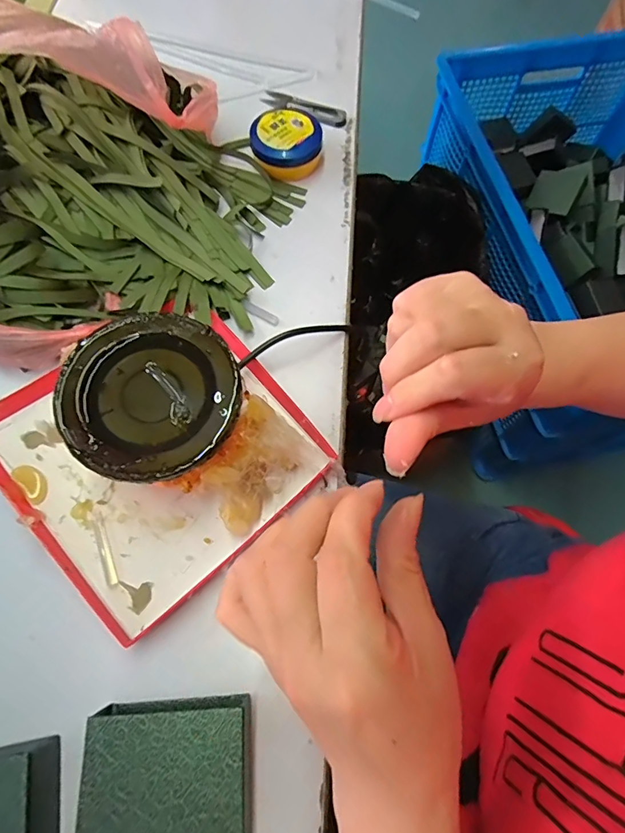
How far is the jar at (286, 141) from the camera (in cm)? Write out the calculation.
Edges: (249, 143), (322, 143)
Real span ~ 7.5 cm
Apparent span = 322 - 249 = 73 px
Focal length ~ 450 px
Depth = focal length * real span / apparent span = 450 * 7.5 / 73 = 46.2 cm
